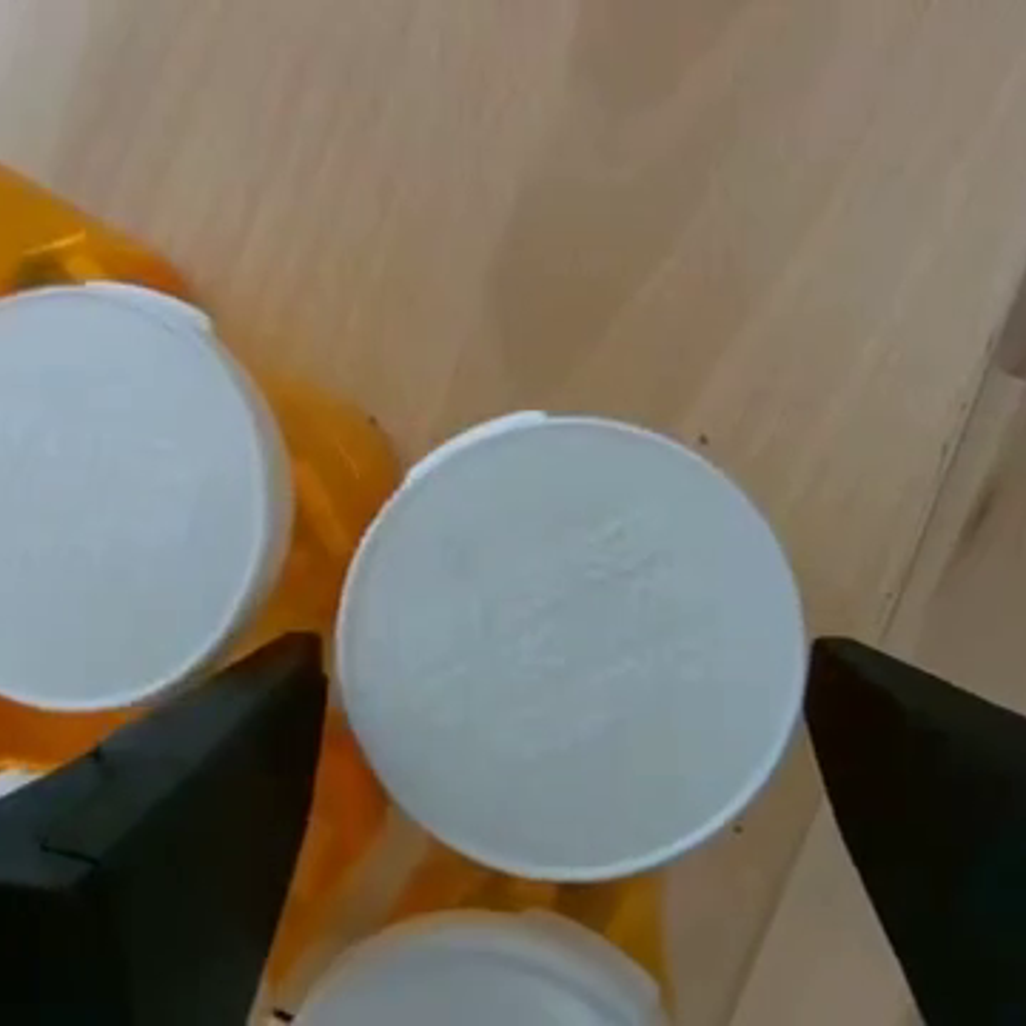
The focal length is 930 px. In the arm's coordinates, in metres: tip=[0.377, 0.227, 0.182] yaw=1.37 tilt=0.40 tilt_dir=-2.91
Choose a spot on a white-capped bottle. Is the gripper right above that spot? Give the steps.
White-capped bottle: at (568, 685)
Going straight down, the gripper lands at: (587, 681)
Gap right in the picture ≈ 0.000 m
Gap up in the picture ≈ 0.002 m
Picture right, in the arm's axes = (cos(yaw), sin(yaw)) = (cos(1.37), sin(1.37)) = (0.199, 0.980)
Picture up, in the arm's axes = (-sin(yaw), cos(yaw)) = (-0.980, 0.199)
Move = gap right × picture right + gap up × picture up = 0.000 × (0.199, 0.980) + 0.002 × (-0.980, 0.199) = (-0.002, 0.000) m
New position = tip + move = (0.377, 0.227) + (-0.002, 0.000) = (0.375, 0.227) m
Length of the move = √((-0.002)² + 0.000²) = 0.002 m
Lined up (within 0.02 m)? 0.002 < 0.02, so yes
